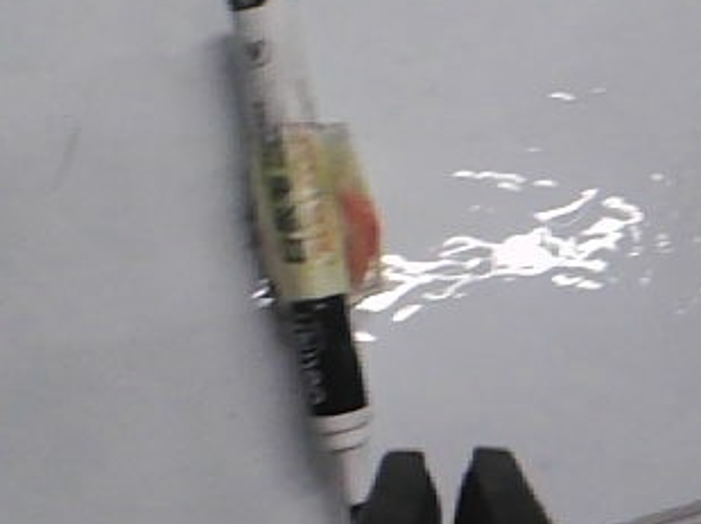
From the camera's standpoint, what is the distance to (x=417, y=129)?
0.281 meters

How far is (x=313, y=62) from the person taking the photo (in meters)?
0.278

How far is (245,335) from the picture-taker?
0.278 metres

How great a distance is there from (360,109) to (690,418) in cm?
12.0

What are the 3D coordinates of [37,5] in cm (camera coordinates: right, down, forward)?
(-7.4, -6.1, 27.0)

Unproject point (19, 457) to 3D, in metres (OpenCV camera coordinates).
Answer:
(-0.077, 0.045, 0.272)

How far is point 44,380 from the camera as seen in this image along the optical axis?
0.272 m

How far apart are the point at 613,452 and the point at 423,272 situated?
0.070m

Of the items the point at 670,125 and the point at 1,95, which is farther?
the point at 670,125

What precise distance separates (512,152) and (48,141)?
0.373 feet

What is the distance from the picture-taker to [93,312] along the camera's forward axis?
27.3cm

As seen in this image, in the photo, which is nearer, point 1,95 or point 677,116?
point 1,95

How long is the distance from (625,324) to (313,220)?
9.3 cm

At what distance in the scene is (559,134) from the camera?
28.6 centimetres

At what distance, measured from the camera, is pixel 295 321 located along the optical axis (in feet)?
0.845

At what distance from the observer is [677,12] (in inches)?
11.35

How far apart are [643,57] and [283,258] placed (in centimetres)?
11.1

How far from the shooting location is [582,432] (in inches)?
11.41

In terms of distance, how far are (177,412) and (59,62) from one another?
0.088 metres

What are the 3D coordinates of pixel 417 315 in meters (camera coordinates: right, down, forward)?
(0.017, 0.013, 0.283)
